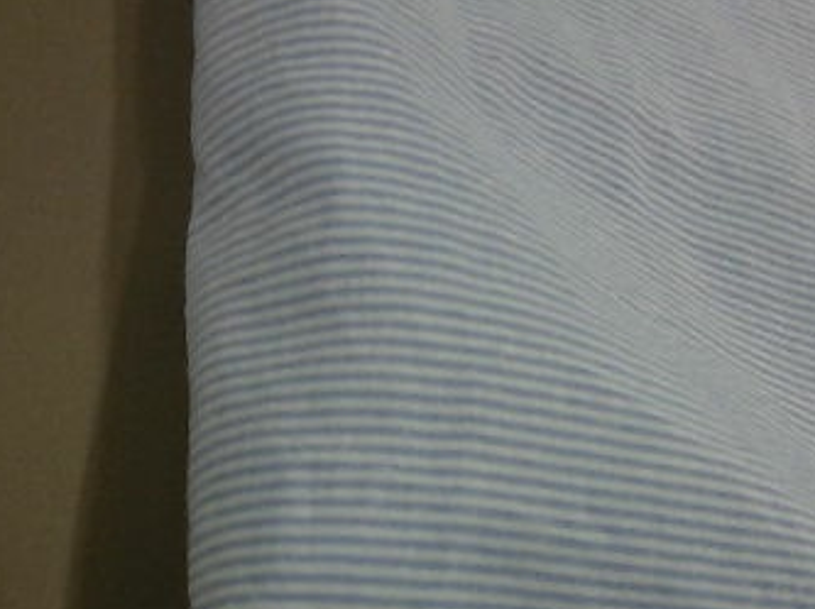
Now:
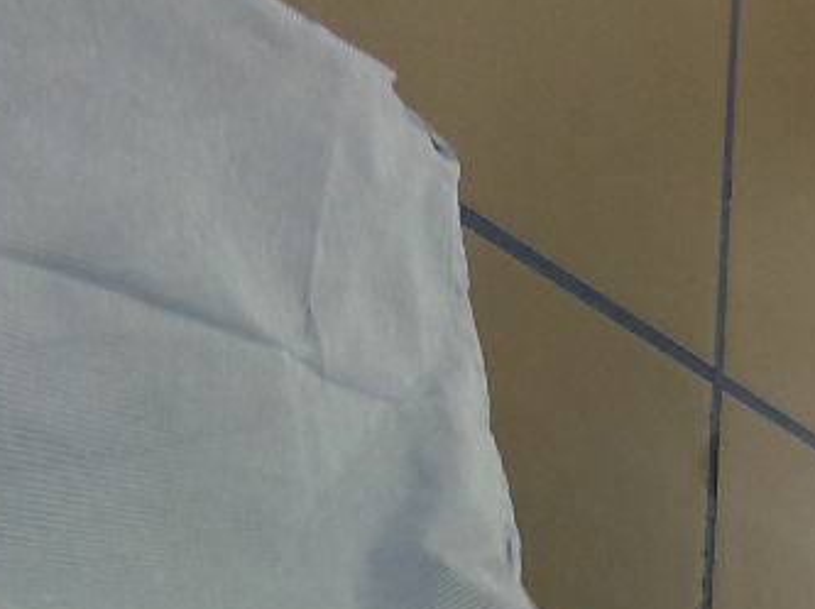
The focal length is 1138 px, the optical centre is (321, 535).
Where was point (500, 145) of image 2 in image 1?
out of view
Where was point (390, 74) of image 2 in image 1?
out of view
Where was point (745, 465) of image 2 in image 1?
out of view
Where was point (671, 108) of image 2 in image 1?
out of view
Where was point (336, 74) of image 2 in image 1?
out of view
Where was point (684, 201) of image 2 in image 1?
out of view
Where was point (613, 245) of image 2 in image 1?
out of view
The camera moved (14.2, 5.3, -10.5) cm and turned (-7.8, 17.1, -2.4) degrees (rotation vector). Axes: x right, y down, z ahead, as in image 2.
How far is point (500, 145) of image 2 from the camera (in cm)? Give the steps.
In image 1: out of view, so can't triangulate
Estimated depth ≈ 56.2 cm
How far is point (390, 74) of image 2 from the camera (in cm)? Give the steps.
In image 1: out of view, so can't triangulate
Estimated depth ≈ 49.6 cm
